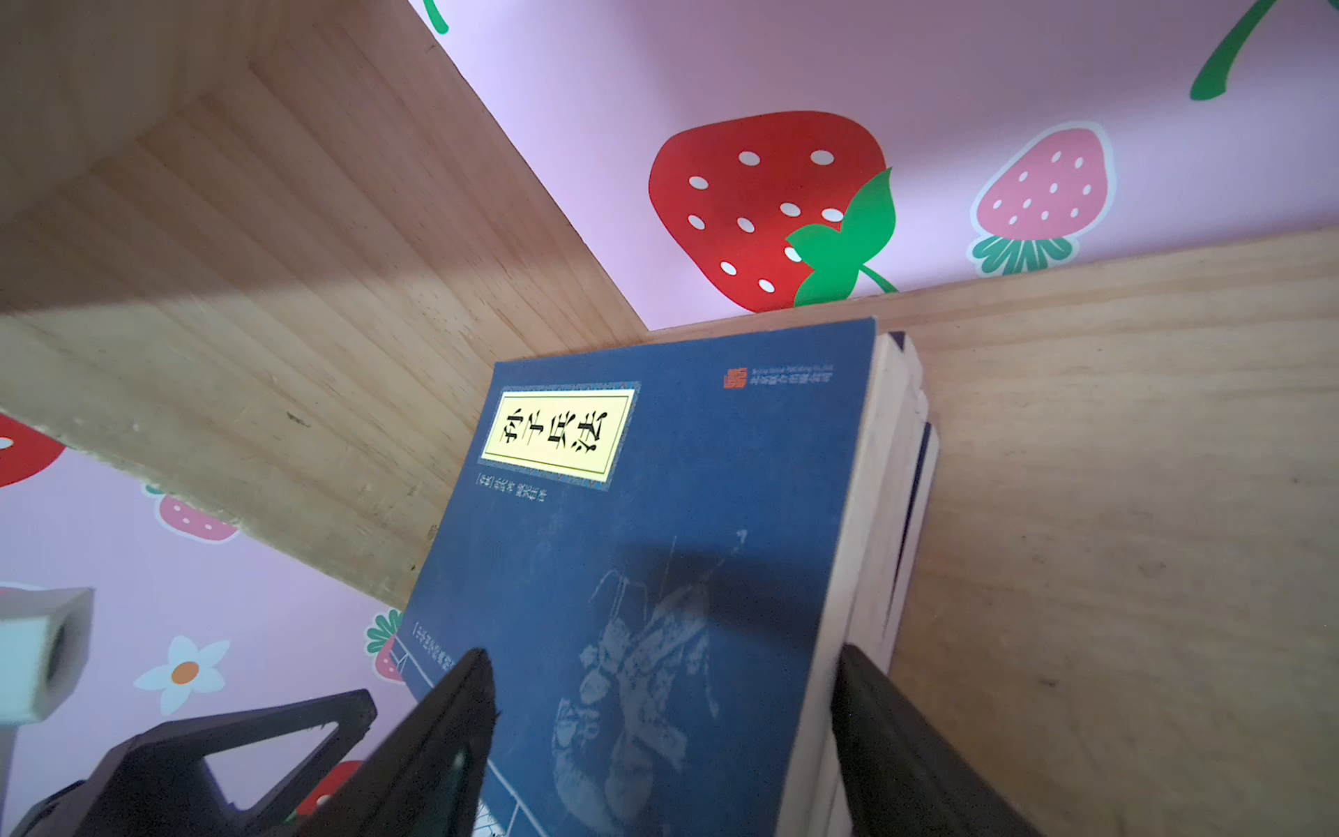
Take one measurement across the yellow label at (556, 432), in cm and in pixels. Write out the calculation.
True size ≈ 3.2 cm
Edges: (548, 472), (565, 390)
Size in the image = √((565 − 548)² + (472 − 390)²) = 84 px
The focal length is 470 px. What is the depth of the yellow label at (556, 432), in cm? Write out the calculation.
Distance from the camera = focal length × true size / size in the image = 470 × 3.2 / 84 = 17.9 cm
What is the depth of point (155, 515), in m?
0.445
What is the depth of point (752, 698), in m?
0.100
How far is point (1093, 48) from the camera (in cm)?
23.6
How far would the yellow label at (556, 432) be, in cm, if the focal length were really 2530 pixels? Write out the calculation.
Distance from the camera = focal length × true size / size in the image = 2530 × 3.2 / 84 = 96.4 cm
